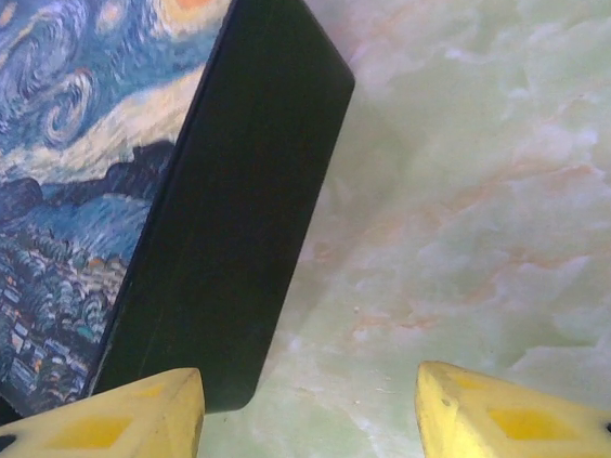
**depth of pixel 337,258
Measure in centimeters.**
Pixel 337,258 sits about 18.7 cm away.

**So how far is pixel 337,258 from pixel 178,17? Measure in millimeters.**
The distance is about 114 mm.

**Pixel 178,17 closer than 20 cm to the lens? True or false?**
true

